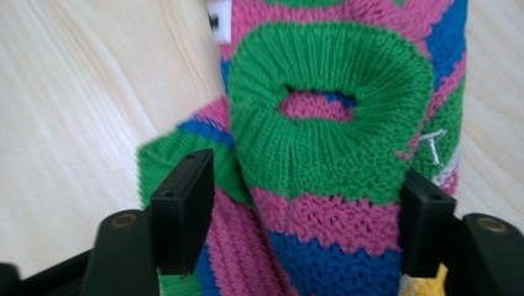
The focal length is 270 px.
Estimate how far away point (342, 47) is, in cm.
7.2
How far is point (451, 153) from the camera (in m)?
0.093
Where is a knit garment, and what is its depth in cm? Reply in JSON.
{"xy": [334, 153], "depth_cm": 6.6}
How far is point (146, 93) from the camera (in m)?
0.125
